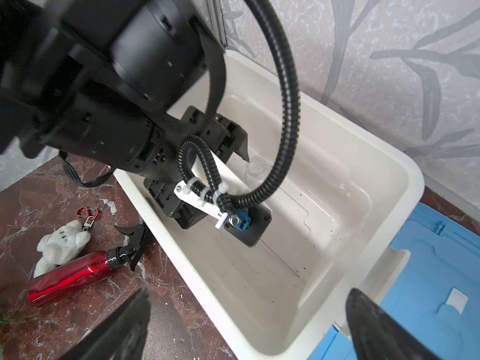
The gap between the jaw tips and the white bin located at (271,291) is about 25.4 centimeters.
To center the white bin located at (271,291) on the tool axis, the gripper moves 4.4 centimeters right and 20.1 centimeters down.
